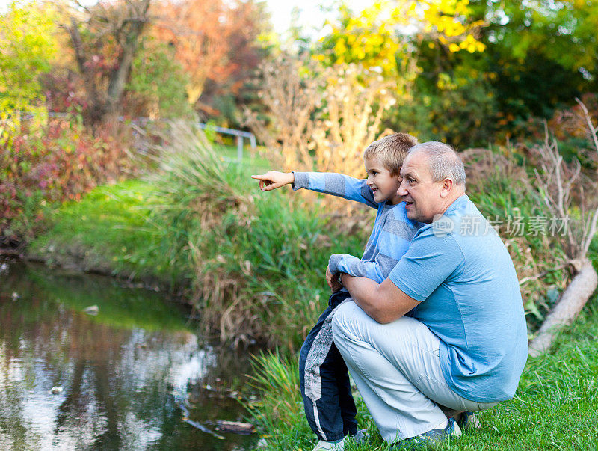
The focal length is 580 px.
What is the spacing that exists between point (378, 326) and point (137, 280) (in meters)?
4.76

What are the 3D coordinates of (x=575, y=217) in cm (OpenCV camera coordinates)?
(233, -7, 487)

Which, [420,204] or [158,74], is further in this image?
[158,74]

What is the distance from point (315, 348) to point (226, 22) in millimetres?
22093

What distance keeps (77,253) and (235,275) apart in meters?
2.90

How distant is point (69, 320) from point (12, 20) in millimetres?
3002

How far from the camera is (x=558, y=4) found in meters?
9.04

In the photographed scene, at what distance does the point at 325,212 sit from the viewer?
17.4 ft

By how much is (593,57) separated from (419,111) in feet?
11.2

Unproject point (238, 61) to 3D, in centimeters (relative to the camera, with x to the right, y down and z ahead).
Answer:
(-244, -664, 2344)

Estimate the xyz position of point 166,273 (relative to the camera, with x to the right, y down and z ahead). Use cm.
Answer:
(-145, 52, 632)

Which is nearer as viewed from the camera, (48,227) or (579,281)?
(579,281)

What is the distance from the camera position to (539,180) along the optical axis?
4.54 metres

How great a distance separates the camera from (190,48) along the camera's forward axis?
20.5 m

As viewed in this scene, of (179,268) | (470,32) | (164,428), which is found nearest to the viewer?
(164,428)

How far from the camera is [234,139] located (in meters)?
21.5

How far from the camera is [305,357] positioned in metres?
2.51

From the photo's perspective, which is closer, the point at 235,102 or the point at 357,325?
the point at 357,325

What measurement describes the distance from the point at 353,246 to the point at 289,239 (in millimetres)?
562

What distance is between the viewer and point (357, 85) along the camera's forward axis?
6555 mm

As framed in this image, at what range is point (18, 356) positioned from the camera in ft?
12.8

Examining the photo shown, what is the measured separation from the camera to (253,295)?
476 cm

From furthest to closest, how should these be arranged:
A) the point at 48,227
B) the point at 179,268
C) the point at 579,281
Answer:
1. the point at 48,227
2. the point at 179,268
3. the point at 579,281
